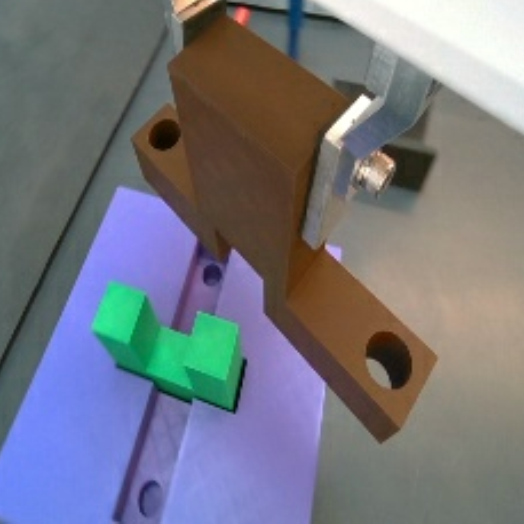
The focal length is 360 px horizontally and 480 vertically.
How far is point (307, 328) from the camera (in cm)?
17.6
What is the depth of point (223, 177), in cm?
15.8
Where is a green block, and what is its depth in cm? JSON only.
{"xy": [213, 362], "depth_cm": 23.5}
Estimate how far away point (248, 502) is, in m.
0.247
